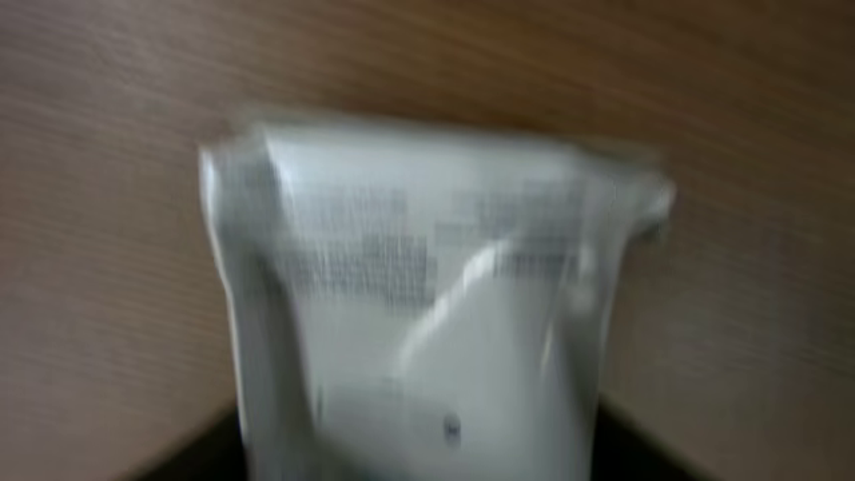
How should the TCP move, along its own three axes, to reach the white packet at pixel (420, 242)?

0.0 cm left, 3.8 cm up and 0.1 cm back

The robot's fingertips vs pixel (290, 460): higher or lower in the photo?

higher

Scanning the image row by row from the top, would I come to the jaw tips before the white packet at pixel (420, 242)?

no

